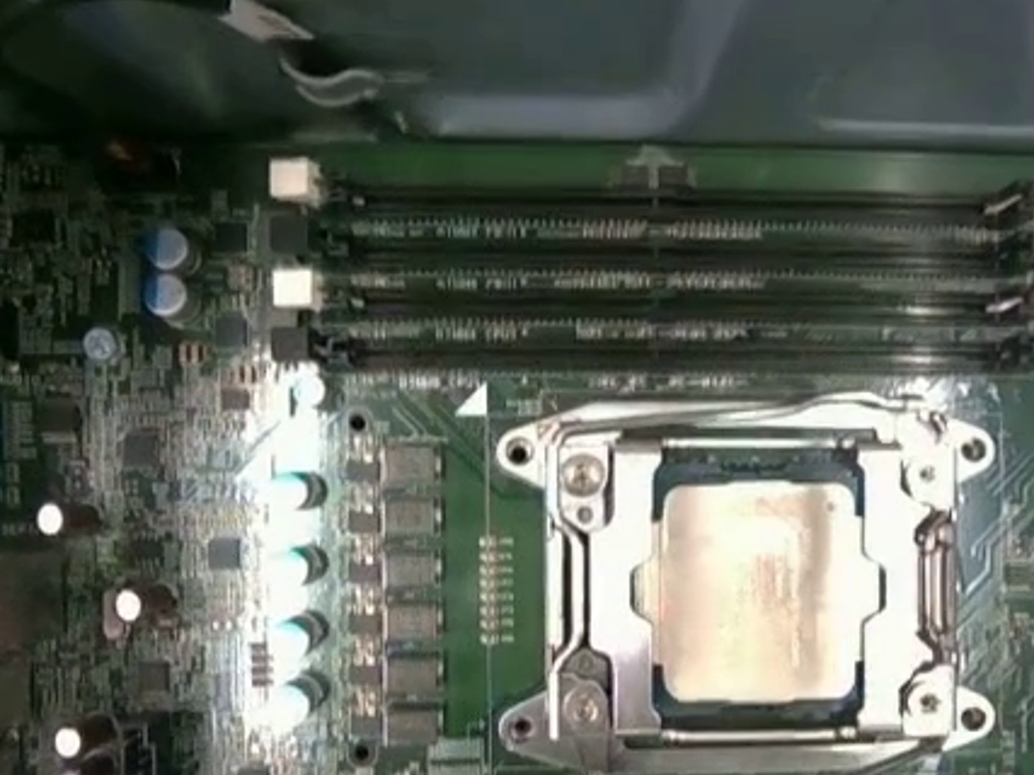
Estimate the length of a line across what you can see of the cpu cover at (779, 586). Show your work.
Actual size ≈ 8.2 cm
Endpoints: (546, 586), (952, 586)
Size in the image = 952 − 546 = 406 px
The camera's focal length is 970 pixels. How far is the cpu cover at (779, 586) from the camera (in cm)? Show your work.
Depth = focal length × actual size ÷ size in the image = 970 × 8.2 ÷ 406 = 19.6 cm
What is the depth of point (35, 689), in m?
0.188
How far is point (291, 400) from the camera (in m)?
0.191
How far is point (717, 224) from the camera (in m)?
0.195
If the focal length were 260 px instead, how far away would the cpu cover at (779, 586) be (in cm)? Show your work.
Depth = focal length × actual size ÷ size in the image = 260 × 8.2 ÷ 406 = 5.3 cm
